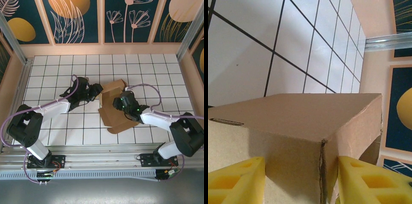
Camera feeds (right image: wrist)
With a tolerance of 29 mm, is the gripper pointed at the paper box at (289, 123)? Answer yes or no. Yes.
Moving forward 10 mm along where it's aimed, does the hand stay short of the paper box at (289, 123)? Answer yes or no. Yes.
